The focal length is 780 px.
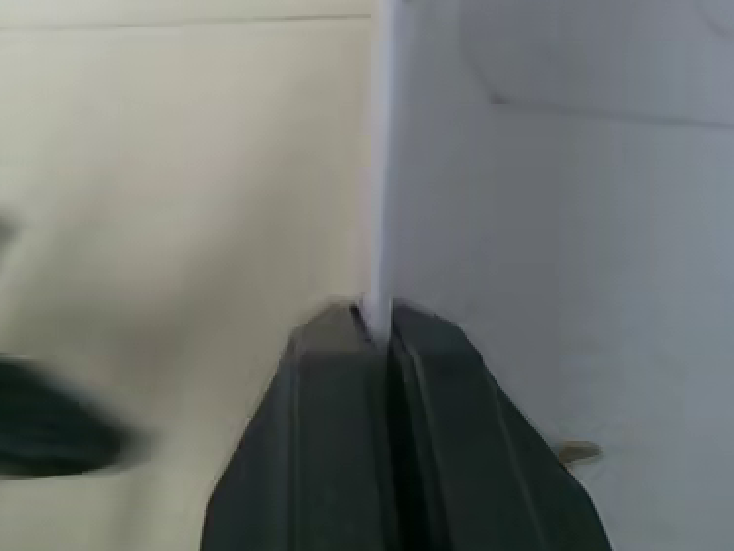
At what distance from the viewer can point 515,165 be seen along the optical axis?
0.368ft

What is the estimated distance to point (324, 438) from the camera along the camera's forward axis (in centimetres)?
6.7

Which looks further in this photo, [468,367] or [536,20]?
[536,20]

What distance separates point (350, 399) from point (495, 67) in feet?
0.202

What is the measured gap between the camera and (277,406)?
0.231 ft

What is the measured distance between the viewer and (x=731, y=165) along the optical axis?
120 mm

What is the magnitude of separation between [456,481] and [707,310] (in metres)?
0.067

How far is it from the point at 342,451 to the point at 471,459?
11 millimetres

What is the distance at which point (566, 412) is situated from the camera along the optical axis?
110 millimetres

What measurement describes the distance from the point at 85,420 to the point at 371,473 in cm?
16.8

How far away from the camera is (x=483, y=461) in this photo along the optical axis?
6.7cm

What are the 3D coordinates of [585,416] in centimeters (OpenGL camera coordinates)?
(3.0, -2.0, -11.0)

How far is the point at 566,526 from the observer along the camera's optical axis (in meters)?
0.064

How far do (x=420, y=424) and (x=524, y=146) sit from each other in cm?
5.6

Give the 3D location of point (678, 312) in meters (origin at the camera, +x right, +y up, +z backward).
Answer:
(0.044, -0.005, -0.115)

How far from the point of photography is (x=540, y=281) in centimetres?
11.1

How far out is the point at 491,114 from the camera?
4.41 inches

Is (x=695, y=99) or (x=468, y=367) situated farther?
(x=695, y=99)

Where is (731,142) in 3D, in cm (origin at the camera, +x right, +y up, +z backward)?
(5.4, 2.0, -12.1)
